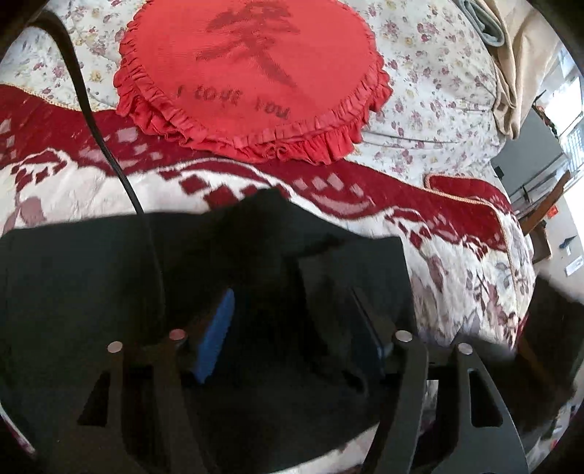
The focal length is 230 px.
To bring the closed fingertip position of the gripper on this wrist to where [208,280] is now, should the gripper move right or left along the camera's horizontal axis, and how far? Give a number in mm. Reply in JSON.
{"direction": "left", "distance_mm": 50}

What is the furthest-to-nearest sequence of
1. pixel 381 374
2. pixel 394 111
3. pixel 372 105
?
pixel 394 111 > pixel 372 105 > pixel 381 374

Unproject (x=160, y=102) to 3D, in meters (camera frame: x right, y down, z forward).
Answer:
(-0.149, -0.157, 0.192)

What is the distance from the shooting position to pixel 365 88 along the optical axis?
26.9 centimetres

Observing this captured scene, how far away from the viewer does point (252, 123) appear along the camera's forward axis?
9.17 inches

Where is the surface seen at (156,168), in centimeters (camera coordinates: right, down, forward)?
(-12.9, -6.8, 18.3)

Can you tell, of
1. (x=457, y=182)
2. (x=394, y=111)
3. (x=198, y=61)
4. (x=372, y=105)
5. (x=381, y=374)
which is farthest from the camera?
(x=457, y=182)

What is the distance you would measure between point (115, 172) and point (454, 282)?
0.476 meters

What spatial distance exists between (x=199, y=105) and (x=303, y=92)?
124 mm

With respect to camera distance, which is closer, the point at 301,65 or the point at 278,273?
the point at 278,273

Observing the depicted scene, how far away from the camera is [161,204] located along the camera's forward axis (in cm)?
16.7

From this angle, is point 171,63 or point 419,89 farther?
point 419,89

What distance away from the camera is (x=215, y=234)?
0.487 ft

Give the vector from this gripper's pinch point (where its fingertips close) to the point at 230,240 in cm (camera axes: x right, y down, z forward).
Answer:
(-3.9, -3.3, 1.9)

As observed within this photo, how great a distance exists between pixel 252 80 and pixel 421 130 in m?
0.432

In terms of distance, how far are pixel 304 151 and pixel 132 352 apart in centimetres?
29.1

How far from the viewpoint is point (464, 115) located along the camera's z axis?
45.0 centimetres

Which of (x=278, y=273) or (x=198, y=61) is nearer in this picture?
(x=278, y=273)

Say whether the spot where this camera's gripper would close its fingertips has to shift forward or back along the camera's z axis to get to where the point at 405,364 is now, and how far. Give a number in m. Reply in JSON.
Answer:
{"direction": "back", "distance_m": 0.073}

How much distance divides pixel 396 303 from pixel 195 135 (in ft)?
0.868

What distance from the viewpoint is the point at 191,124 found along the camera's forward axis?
0.693ft

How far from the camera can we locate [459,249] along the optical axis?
1.120 ft

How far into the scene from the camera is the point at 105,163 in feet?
0.505

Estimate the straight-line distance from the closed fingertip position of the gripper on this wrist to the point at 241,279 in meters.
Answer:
0.032

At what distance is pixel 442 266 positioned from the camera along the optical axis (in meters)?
0.294

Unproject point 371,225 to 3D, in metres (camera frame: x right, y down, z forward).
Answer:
(0.099, -0.016, 0.258)

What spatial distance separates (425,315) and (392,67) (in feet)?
1.612
